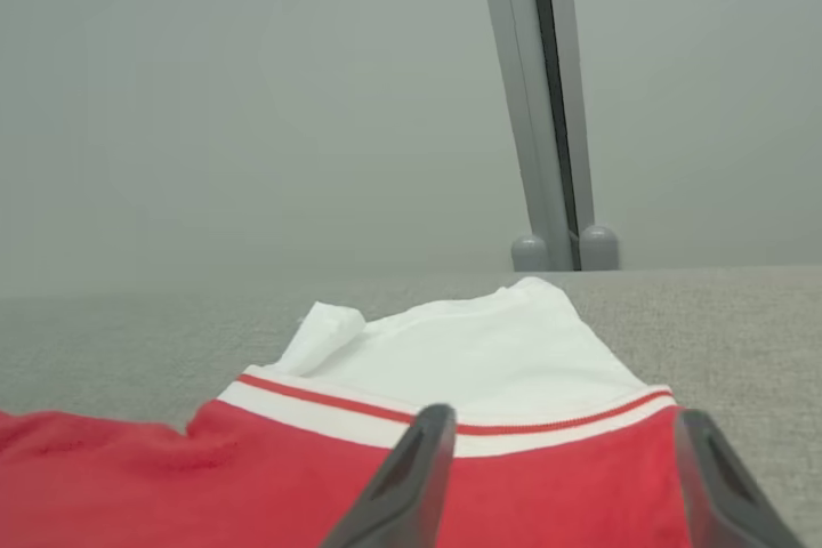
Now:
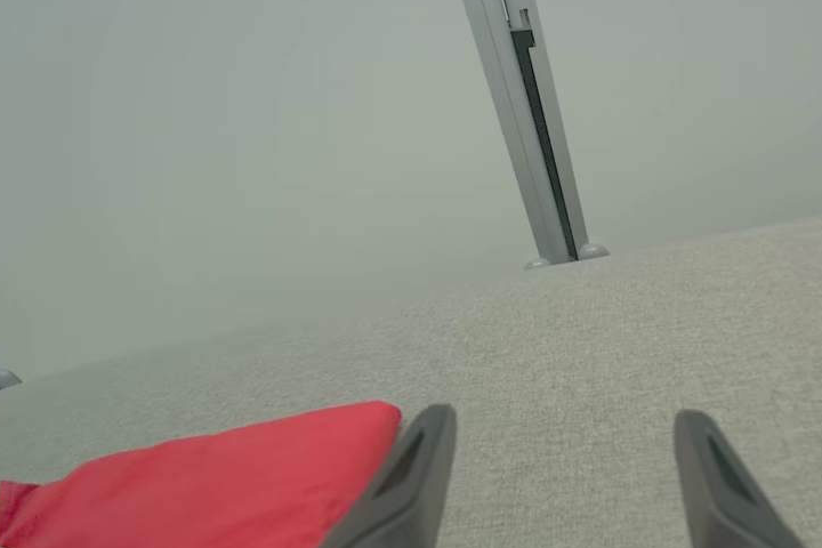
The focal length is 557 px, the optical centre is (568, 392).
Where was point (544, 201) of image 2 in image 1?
[543, 164]
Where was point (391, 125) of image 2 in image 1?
[355, 36]
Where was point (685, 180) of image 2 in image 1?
[725, 165]
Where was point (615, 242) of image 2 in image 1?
[625, 229]
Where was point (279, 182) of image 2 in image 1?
[211, 93]
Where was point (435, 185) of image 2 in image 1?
[407, 124]
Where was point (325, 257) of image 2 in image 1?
[268, 195]
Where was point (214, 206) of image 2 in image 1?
[133, 113]
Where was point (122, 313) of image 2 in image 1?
[33, 228]
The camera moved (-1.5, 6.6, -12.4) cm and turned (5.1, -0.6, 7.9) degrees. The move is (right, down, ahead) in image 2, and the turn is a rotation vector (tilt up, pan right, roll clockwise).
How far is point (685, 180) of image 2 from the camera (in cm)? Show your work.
Match in image 1: (725, 165)
Lens distortion: small
Corrected for the turn = (725, 165) rotated by (-5.1, 0.6, -7.9) degrees = (698, 201)
Parallax in y = 201 - 180 = 21 px
Pixels from centre = 201 - 392 = -191 px
Depth = (focal length * move down - pixels from centre * move ahead) / parallax = (557 * 6.6 - (-191) * (-12.4)) / 21 = (3676.2 - 2368.4) / 21 = 1307.8 / 21 = 62.3 cm
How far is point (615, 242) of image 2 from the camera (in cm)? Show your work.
Match in image 1: (625, 229)
Lens distortion: small
Corrected for the turn = (625, 229) rotated by (-5.1, 0.6, -7.9) degrees = (610, 275)
Parallax in y = 275 - 242 = 33 px
Pixels from centre = 275 - 392 = -117 px
Depth = (focal length * move down - pixels from centre * move ahead) / parallax = (557 * 6.6 - (-117) * (-12.4)) / 33 = (3676.2 - 1450.8) / 33 = 2225.4 / 33 = 67.4 cm
